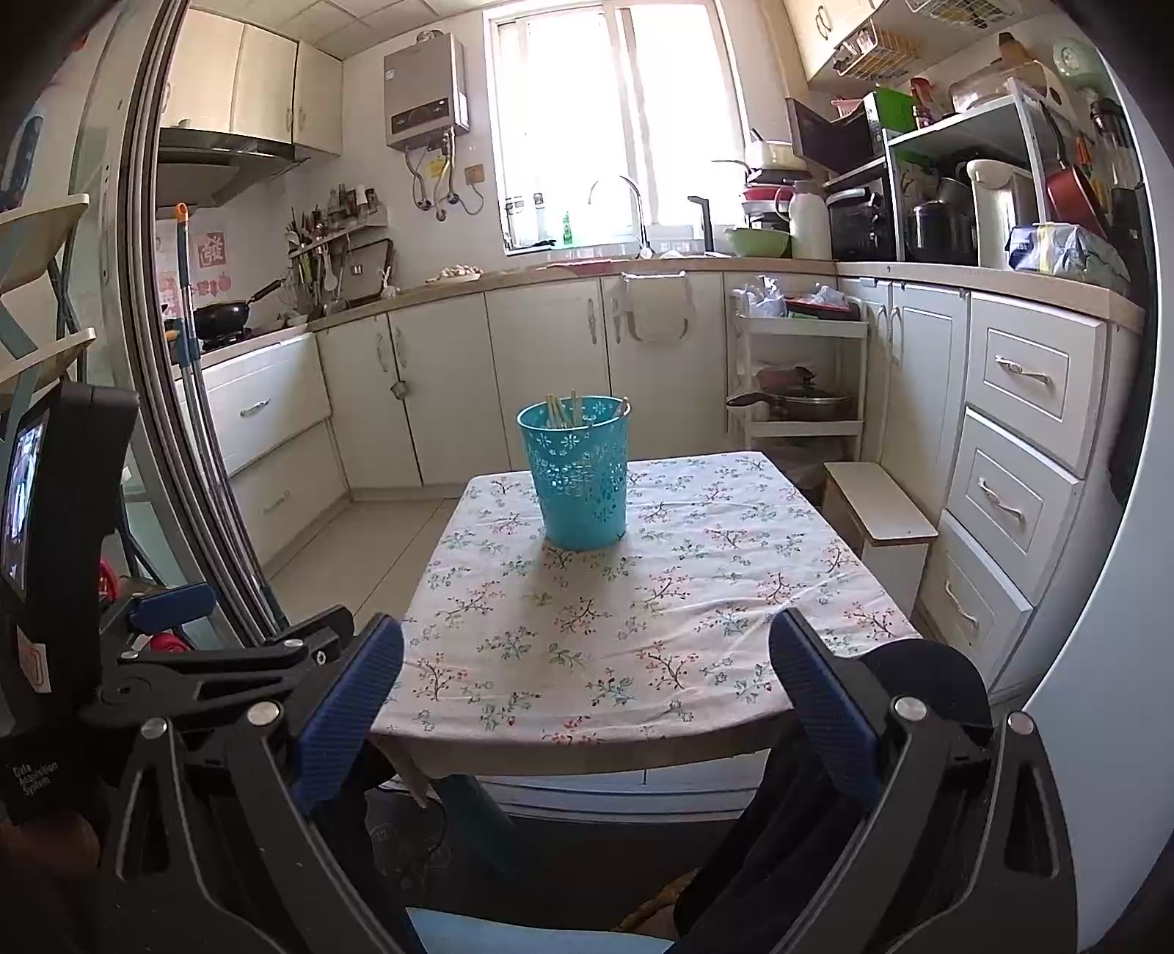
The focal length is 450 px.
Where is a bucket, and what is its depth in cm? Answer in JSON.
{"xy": [577, 465], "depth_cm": 48.3}
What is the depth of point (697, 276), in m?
1.210
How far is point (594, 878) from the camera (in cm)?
48.4
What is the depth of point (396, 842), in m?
0.538
